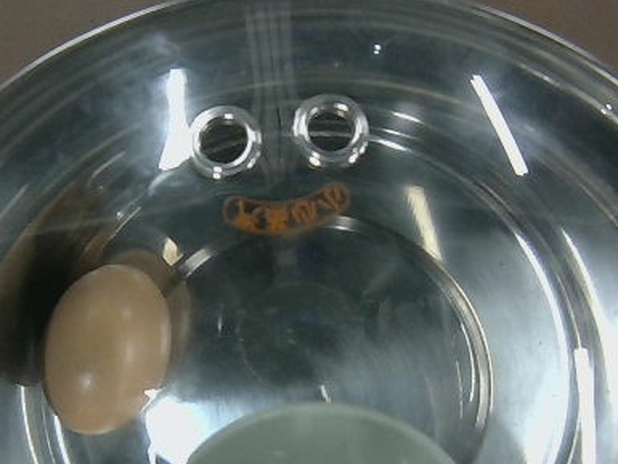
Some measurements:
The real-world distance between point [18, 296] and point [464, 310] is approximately 6.1 inches.
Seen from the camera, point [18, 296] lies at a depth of 8.5 inches.
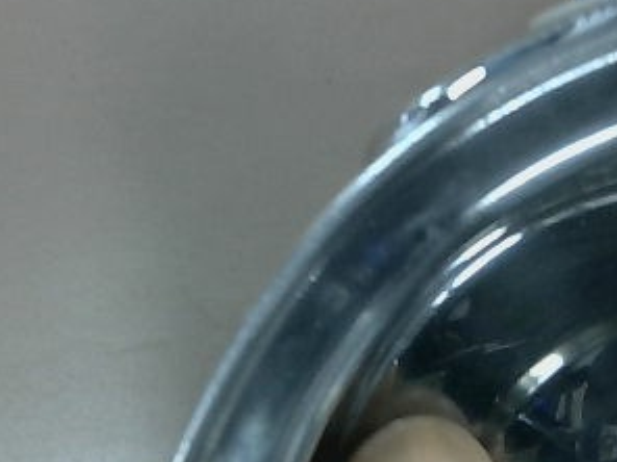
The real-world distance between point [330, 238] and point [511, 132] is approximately 1.4 inches.
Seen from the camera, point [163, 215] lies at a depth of 11.6 inches.
